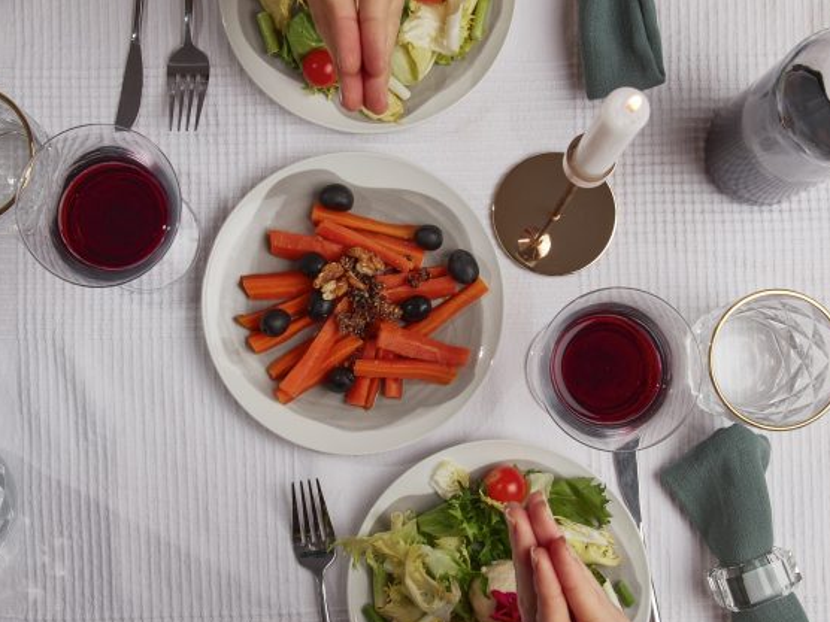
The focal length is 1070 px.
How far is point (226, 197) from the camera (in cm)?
70.0
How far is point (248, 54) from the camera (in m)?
0.679
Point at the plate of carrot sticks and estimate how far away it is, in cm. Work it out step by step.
Position in the image: (353, 305)
Endpoints: (242, 197), (462, 407)
Span in pixels = √((462 − 242)² + (407 − 197)²) = 304 px
Real span ≈ 19.3 cm
Depth = focal length × real span / span in pixels = 1070 × 19.3 / 304 = 67.9 cm
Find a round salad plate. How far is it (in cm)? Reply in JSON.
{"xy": [426, 497], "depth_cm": 67.9}
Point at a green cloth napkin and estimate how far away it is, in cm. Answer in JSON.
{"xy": [747, 537], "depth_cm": 67.7}
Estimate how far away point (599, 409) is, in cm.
65.9
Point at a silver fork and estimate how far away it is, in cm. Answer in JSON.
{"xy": [318, 560], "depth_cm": 68.5}
